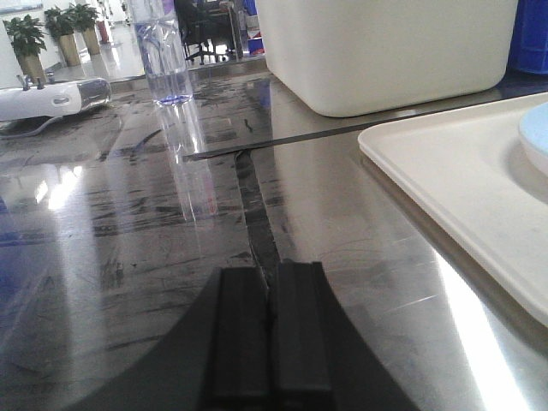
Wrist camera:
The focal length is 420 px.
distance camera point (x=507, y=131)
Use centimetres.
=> 35.2 centimetres
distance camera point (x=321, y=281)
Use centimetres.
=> 10.2 centimetres
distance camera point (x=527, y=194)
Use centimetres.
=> 26.7 centimetres
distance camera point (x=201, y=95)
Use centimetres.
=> 63.3 centimetres
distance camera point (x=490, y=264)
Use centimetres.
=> 21.3 centimetres
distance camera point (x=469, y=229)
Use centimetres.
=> 24.5 centimetres
